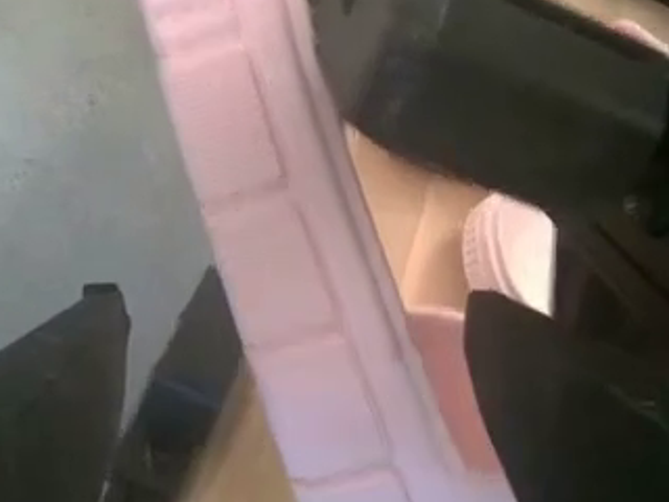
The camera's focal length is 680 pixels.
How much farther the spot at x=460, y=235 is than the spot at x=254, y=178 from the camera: twenty-four centimetres.
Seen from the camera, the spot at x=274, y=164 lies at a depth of ten centimetres.
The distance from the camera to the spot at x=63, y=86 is one hundred twenty-five centimetres.
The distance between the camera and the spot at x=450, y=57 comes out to seven centimetres.
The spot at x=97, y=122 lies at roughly one hundred twenty-four centimetres from the camera.
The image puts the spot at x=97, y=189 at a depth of one hundred seventeen centimetres.
